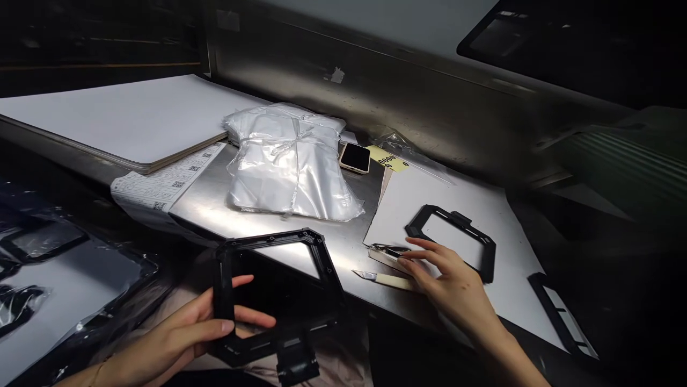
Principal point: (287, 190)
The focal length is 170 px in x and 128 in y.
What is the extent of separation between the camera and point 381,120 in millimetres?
508

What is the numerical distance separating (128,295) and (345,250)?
325 mm

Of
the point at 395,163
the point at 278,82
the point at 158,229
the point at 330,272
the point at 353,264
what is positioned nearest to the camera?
the point at 330,272

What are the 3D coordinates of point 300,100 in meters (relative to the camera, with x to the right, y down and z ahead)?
(0.044, -0.390, 0.557)

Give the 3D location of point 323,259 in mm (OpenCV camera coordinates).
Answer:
(48, 122, 222)

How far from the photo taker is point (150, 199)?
0.23 metres

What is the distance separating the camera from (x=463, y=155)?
512 millimetres

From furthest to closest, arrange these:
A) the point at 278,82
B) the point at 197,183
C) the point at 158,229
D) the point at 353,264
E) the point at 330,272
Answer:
the point at 278,82
the point at 158,229
the point at 197,183
the point at 353,264
the point at 330,272

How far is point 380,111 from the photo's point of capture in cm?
49.4

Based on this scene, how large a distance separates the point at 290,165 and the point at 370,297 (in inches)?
10.99

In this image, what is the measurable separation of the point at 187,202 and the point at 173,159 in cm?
10.5

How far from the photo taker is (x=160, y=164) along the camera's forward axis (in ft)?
0.85

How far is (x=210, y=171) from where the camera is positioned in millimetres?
304

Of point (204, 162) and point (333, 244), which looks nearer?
point (333, 244)

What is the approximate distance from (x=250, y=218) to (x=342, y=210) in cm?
15.1

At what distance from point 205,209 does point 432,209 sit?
41.6 centimetres

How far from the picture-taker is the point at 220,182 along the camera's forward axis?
28.7cm

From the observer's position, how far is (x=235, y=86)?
0.59 meters

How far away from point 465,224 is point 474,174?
1.072ft

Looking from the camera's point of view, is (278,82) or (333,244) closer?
(333,244)

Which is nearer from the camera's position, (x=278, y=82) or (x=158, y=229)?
(x=158, y=229)

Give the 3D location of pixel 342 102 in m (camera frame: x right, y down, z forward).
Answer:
(0.165, -0.347, 0.510)

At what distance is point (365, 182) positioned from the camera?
0.38 metres
